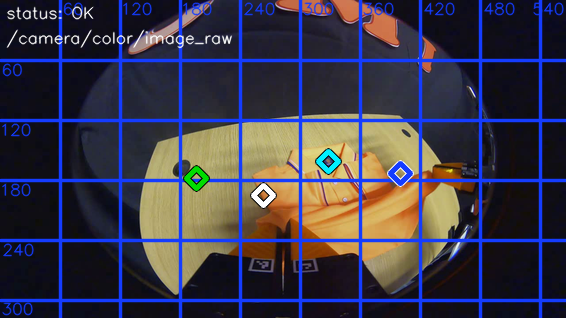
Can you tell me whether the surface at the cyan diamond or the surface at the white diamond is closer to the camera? surface at the white diamond
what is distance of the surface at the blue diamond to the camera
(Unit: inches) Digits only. 12.4
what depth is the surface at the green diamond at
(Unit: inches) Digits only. 11.9
